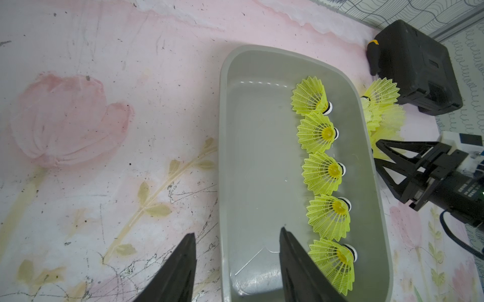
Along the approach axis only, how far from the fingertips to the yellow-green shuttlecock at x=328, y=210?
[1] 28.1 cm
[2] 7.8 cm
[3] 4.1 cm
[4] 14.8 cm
[4] 14.8 cm
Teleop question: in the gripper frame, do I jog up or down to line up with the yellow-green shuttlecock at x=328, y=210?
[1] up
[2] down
[2] down
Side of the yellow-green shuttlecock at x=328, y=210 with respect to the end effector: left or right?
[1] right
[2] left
[1] right
